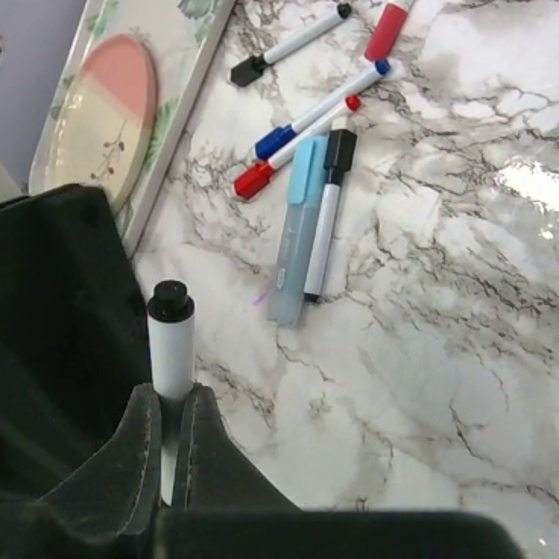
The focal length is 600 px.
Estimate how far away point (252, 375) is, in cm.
39.4
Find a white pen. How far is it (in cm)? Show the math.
Location: (341, 149)
Edge pixels: (313, 301), (346, 117)
Size in pixels = √((346 - 313)² + (301 - 117)²) = 187 px
Physical size ≈ 11.5 cm
Depth = focal length × physical size / size in pixels = 600 × 11.5 / 187 = 36.9 cm
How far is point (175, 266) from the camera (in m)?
0.491
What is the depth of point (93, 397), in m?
0.212
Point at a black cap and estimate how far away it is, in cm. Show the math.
Location: (252, 67)
Edge pixels: (231, 81), (265, 60)
Size in pixels = √((265 - 231)² + (81 - 60)²) = 40 px
Physical size ≈ 2.9 cm
Depth = focal length × physical size / size in pixels = 600 × 2.9 / 40 = 43.5 cm
